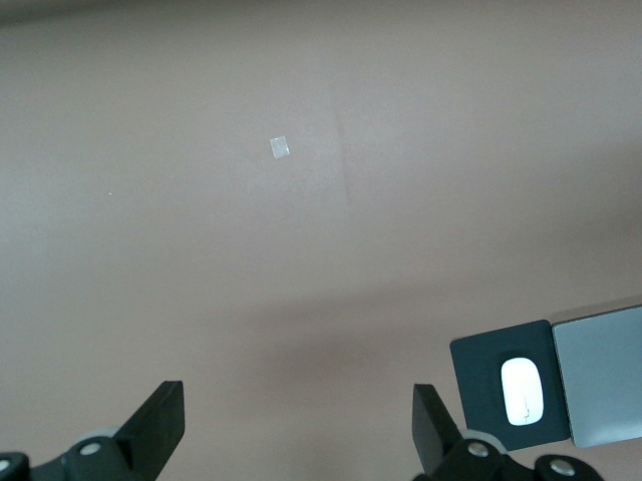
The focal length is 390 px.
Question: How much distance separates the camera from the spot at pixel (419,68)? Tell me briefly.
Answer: Close to 582 millimetres.

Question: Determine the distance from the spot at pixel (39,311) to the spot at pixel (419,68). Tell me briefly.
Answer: approx 719 millimetres

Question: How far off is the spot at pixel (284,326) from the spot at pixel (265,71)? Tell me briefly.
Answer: Estimated: 397 millimetres.

